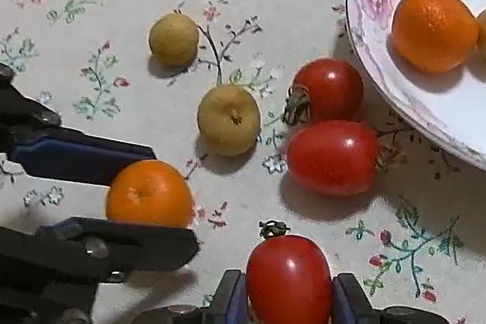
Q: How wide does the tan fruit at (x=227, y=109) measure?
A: Best guess: 2.6 cm.
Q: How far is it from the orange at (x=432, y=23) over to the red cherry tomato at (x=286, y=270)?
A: Around 11.5 cm.
